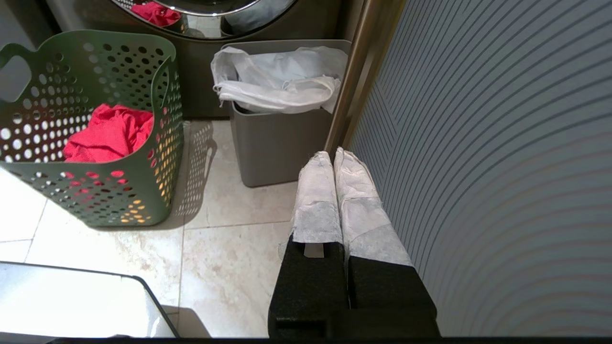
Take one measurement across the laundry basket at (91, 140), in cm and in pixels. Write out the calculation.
True size ≈ 44.9 cm
Edges: (91, 30), (91, 226)
Apparent size = 226 - 30 = 196 px
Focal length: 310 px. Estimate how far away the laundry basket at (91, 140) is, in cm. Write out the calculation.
Distance = focal length · true size / apparent size = 310 · 44.9 / 196 = 71.0 cm
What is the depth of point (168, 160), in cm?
69.8
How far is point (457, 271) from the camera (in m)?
0.340
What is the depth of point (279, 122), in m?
0.667
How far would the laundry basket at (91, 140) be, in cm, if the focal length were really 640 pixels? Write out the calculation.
Distance = focal length · true size / apparent size = 640 · 44.9 / 196 = 146.6 cm
